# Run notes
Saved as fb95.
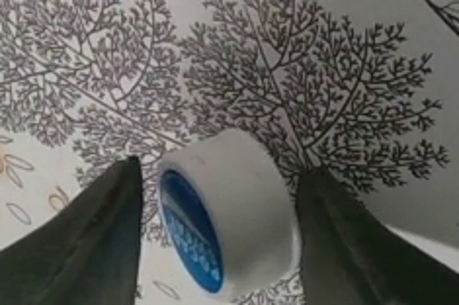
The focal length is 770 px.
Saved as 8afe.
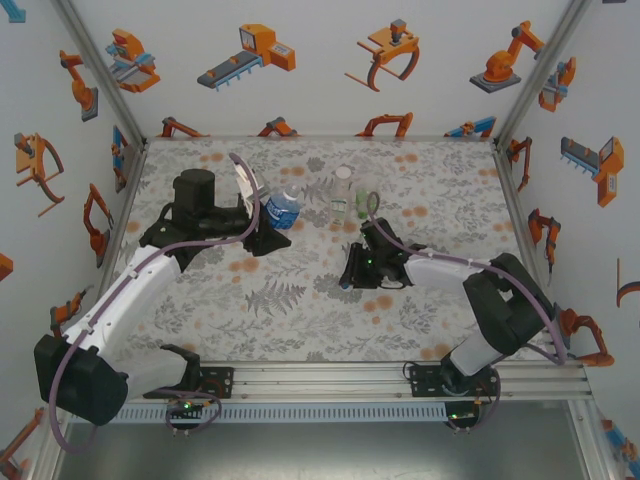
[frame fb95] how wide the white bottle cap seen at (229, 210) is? approx. 25 millimetres
